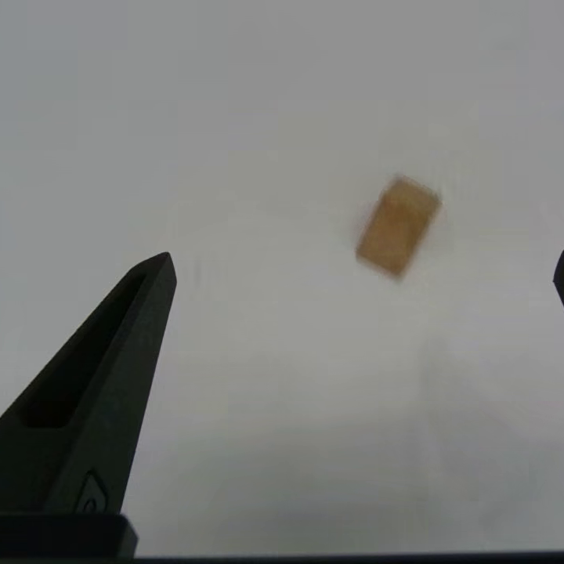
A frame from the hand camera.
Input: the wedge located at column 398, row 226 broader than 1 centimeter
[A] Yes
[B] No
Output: [A] Yes
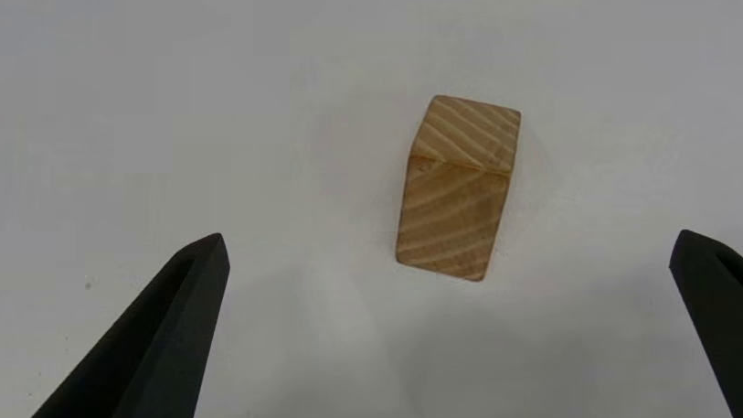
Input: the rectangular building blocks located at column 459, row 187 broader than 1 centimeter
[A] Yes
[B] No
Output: [A] Yes
